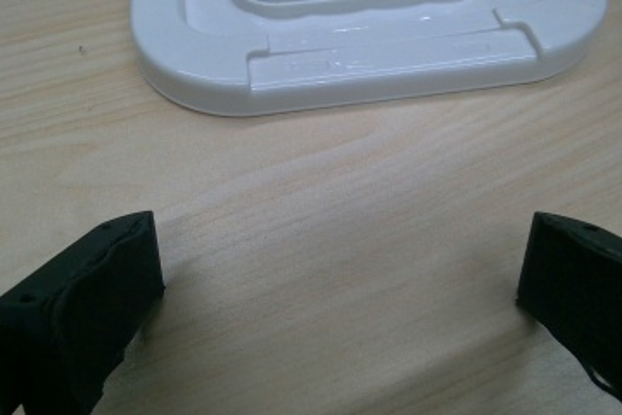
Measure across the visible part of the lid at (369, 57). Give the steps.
Real size ≈ 14.6 cm
Endpoints: (140, 57), (581, 57)
Apparent size = 581 - 140 = 441 px
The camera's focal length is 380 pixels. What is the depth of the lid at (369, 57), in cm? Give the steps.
Depth = focal length × real size / apparent size = 380 × 14.6 / 441 = 12.6 cm
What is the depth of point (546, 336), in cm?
9.2
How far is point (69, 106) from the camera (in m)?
0.12
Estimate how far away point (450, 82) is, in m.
0.12
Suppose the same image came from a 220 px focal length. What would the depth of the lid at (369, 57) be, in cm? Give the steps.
Depth = focal length × real size / apparent size = 220 × 14.6 / 441 = 7.3 cm
